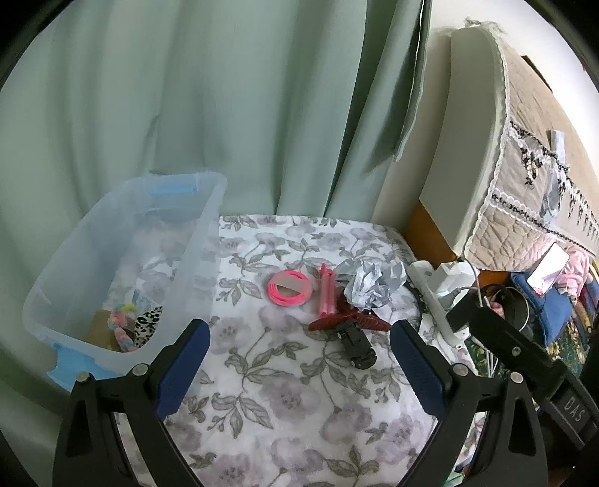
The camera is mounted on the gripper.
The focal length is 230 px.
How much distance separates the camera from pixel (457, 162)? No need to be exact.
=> 0.34 meters
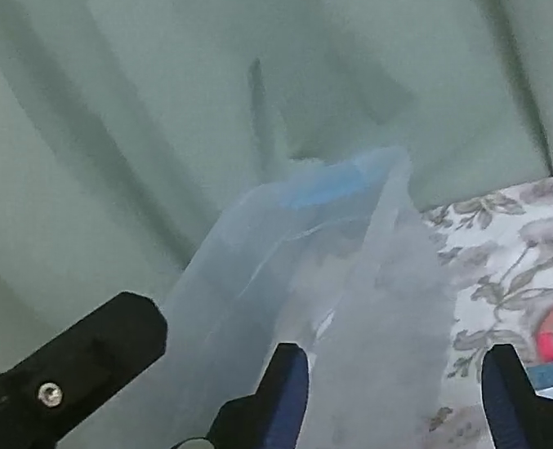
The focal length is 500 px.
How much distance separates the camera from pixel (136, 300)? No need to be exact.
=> 0.12 meters
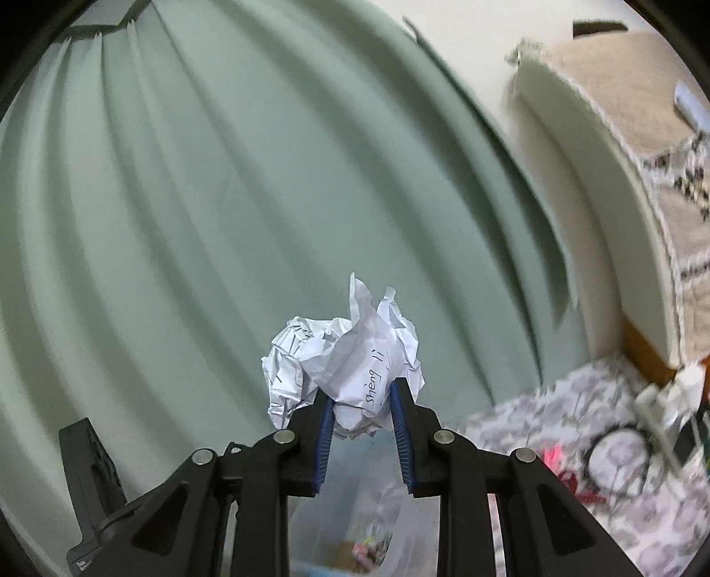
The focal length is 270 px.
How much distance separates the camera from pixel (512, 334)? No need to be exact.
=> 0.42 meters
